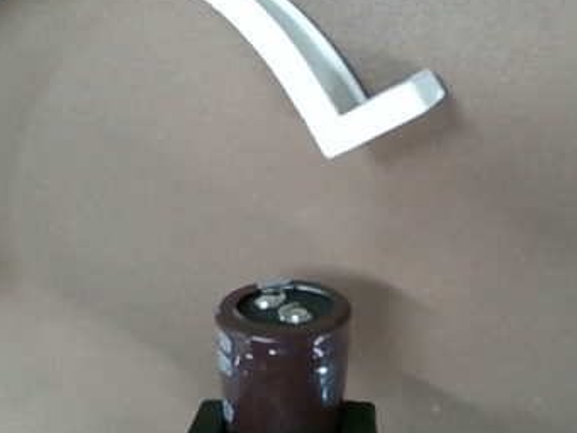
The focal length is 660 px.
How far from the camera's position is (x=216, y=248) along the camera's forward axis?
0.613ft

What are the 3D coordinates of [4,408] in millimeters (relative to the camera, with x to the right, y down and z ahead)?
(-95, 64, 225)

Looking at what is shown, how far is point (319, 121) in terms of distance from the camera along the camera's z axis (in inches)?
5.66

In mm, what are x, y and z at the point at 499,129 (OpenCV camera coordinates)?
(51, -21, 156)

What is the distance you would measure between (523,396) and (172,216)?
0.11m

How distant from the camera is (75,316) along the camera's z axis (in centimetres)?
20.7

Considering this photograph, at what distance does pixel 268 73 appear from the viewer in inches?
6.70

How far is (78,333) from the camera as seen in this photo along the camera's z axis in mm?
208

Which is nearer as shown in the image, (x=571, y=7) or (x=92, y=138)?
(x=571, y=7)

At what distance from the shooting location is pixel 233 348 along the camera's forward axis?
0.478 feet

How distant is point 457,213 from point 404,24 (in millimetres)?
48

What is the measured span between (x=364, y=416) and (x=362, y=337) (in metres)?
0.03

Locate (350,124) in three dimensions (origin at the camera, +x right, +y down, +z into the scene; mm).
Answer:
(14, -20, 142)

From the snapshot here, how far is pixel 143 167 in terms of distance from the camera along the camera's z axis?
0.616 ft

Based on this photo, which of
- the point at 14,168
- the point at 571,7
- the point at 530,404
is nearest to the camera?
the point at 571,7

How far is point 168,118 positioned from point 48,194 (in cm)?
4.7

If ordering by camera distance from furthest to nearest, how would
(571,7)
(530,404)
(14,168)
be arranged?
(14,168) → (530,404) → (571,7)

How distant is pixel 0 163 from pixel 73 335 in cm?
5.7

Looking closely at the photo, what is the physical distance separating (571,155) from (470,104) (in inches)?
1.05

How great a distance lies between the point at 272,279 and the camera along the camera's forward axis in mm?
184

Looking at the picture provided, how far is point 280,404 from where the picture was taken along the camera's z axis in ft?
0.47

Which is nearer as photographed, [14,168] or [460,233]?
[460,233]

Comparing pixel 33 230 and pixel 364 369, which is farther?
pixel 33 230
